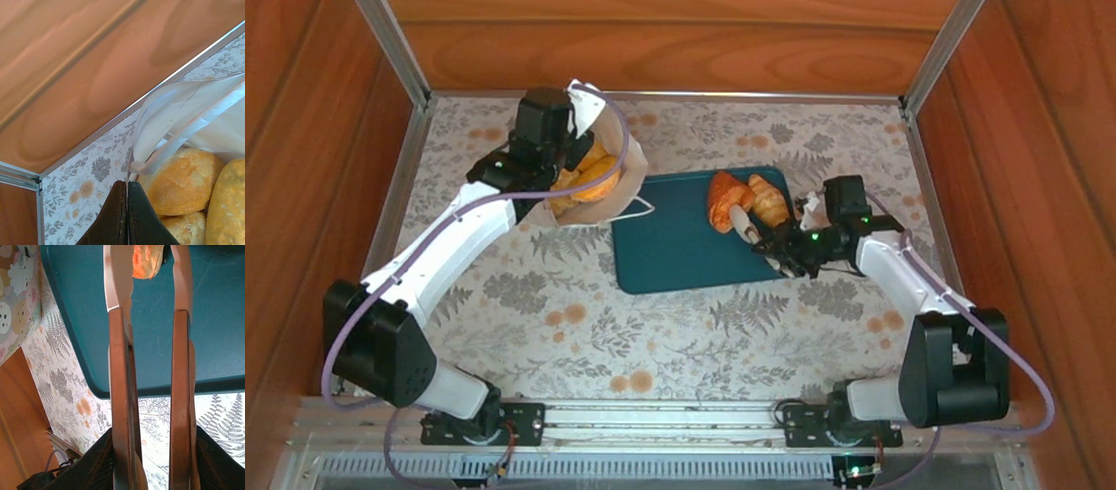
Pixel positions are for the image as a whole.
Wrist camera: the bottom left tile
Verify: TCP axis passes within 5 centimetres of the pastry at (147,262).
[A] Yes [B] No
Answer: B
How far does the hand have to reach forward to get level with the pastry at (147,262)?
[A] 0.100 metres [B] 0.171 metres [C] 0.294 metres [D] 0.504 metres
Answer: A
